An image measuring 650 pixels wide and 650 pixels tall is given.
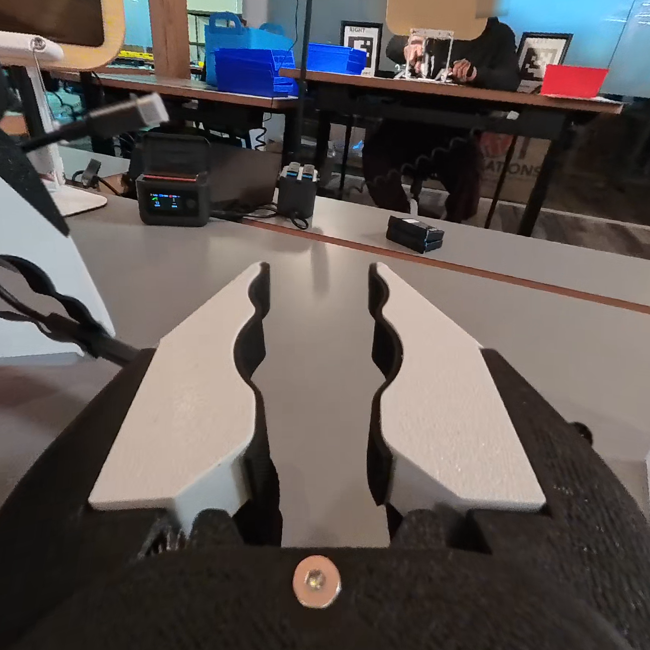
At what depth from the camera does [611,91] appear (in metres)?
2.94

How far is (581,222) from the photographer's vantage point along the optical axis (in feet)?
10.80

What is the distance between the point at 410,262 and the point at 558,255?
205mm

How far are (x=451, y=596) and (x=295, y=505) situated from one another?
14.7cm

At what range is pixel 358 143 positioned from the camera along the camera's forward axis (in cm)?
329.3

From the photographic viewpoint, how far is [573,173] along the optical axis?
3342mm

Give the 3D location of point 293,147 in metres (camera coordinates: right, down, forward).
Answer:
(-0.157, -0.913, 2.002)

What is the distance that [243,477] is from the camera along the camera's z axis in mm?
73

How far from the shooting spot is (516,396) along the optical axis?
0.273ft

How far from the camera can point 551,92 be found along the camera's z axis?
1.53 metres

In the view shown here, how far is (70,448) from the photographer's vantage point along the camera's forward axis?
72 millimetres

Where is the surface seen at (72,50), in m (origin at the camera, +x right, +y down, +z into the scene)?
(-0.261, -0.286, 0.398)

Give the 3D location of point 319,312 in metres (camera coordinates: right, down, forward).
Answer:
(-0.004, -0.011, 0.328)

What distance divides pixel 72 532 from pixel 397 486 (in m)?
0.05

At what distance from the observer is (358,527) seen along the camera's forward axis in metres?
0.18

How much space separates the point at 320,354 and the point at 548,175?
185.5cm
